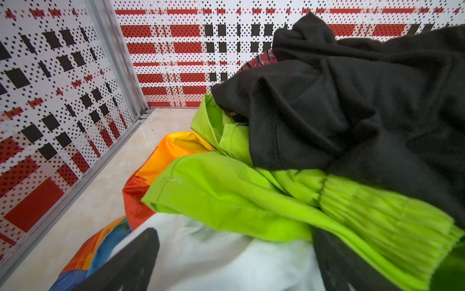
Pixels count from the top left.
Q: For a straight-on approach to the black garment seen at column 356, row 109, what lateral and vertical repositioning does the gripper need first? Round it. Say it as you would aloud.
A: right: seven centimetres, up: six centimetres
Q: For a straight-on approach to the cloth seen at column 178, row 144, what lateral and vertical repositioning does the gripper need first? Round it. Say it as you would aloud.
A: left: six centimetres, up: one centimetre
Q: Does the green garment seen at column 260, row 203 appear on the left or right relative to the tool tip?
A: right
